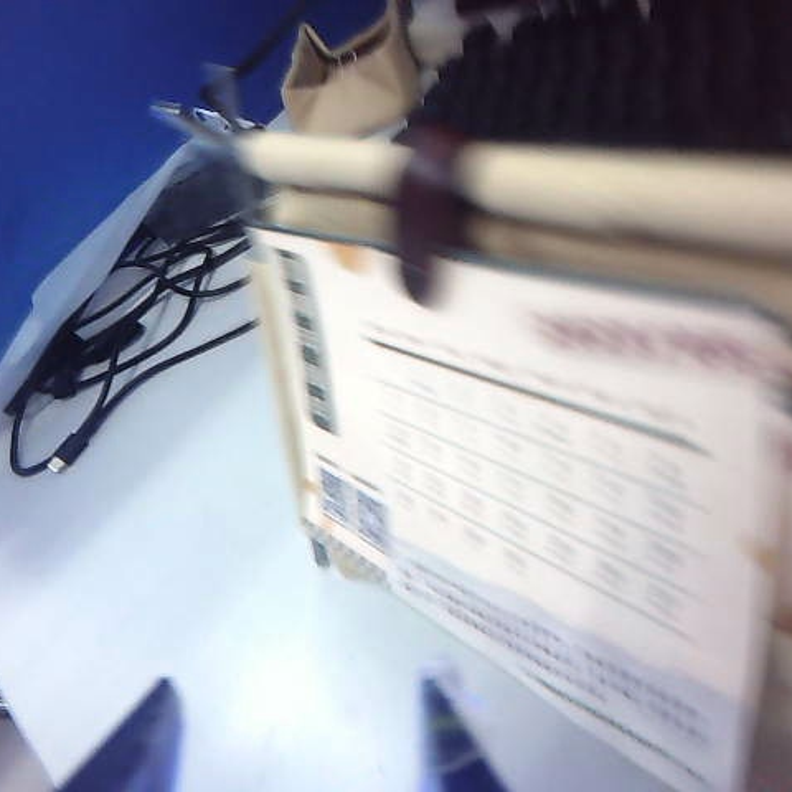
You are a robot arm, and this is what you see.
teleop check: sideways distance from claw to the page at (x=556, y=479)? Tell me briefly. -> The left/right gap between the gripper fingers and the page at (x=556, y=479) measures 0.048 meters right.
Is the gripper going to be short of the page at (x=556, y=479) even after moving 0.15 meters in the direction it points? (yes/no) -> no
